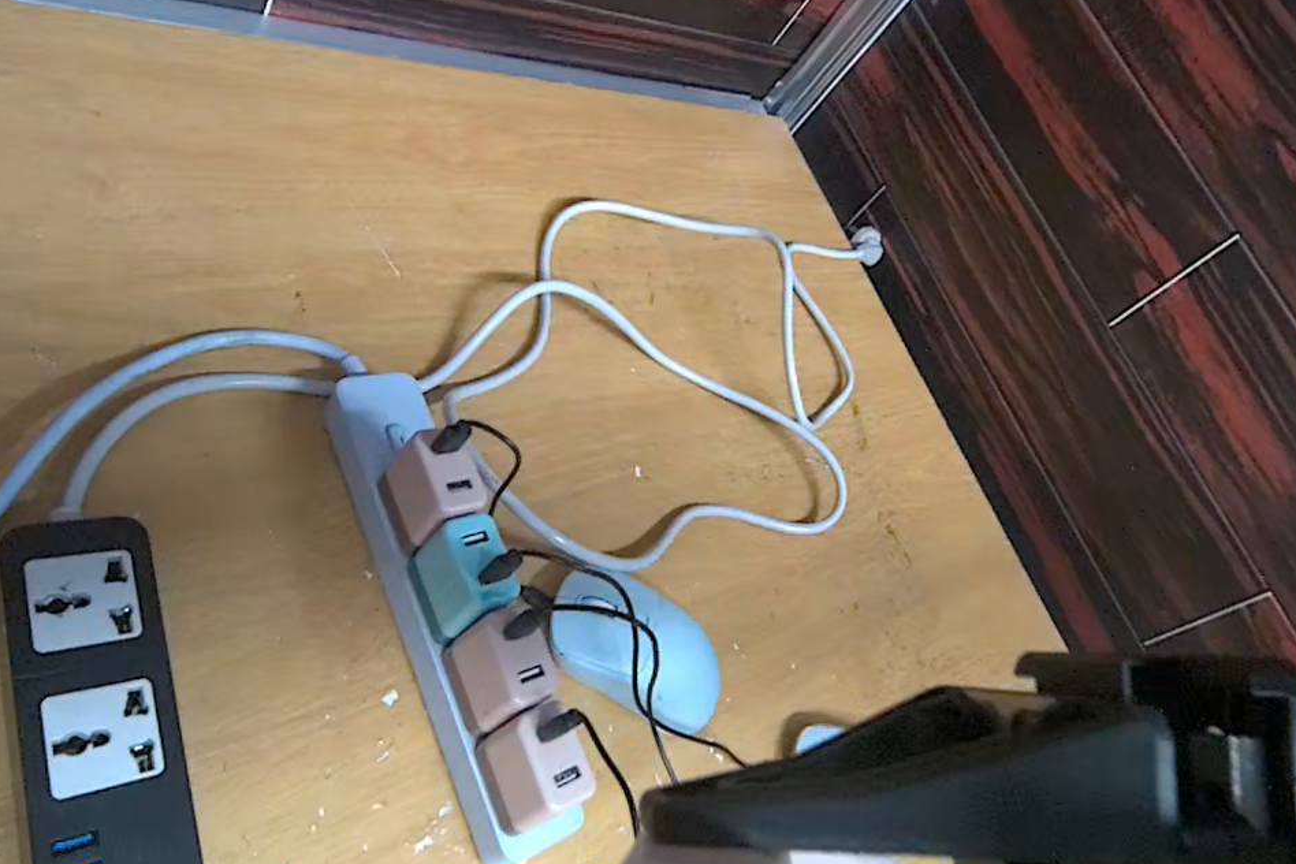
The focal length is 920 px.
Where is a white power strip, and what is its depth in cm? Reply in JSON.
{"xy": [373, 414], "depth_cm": 45.8}
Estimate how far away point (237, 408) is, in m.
0.448
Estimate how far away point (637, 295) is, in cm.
66.4
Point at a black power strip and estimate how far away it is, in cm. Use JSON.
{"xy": [110, 814], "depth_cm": 32.0}
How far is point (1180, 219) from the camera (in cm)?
70.7
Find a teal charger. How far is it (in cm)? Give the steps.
Position in the image: (465, 540)
Edges: (442, 524), (481, 617)
Span in pixels = √((481 - 442)² + (617 - 524)²) = 101 px
Physical span ≈ 4.2 cm
Depth = focal length × physical span / span in pixels = 920 × 4.2 / 101 = 38.3 cm
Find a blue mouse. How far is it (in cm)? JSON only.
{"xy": [592, 643], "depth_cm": 46.7}
